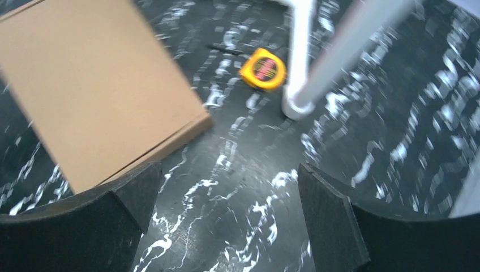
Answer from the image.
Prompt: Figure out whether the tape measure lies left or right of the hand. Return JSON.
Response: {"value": "right"}

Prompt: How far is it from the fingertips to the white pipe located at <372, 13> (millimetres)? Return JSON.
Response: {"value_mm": 134}

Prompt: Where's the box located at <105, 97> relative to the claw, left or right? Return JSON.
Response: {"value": "left"}

